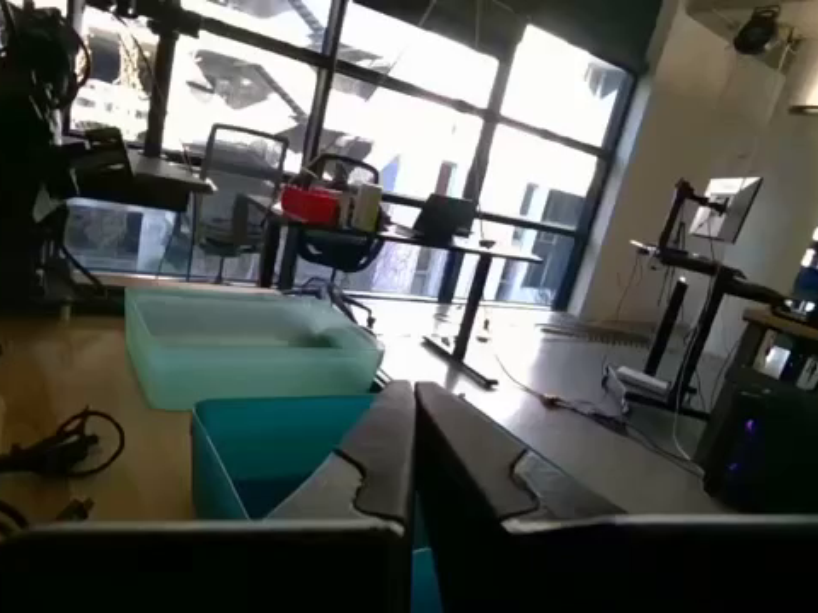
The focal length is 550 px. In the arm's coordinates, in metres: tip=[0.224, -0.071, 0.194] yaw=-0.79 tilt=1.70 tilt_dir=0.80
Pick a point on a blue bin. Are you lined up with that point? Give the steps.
Blue bin: pixel (266, 440)
Going straight down, the gripper lands: below the image
Offset right in the image ≈ -0.057 m
Offset up in the image ≈ 0.302 m
Image right, in the arm's axes = (cos(yaw), sin(yaw)) = (cos(-0.79), sin(-0.79)) = (0.704, -0.710)
Image up, in the arm's axes = (-sin(yaw), cos(yaw)) = (0.710, 0.704)
Move = offset right × image right + offset up × image up = -0.057 × (0.704, -0.710) + 0.302 × (0.710, 0.704) = (0.174, 0.253) m
New position = tip + move = (0.224, -0.071) + (0.174, 0.253) = (0.398, 0.182) m
Distance to move = √(0.174² + 0.253²) = 0.307 m
Lined up (within 0.02 m)? 0.307 ≥ 0.02, so no
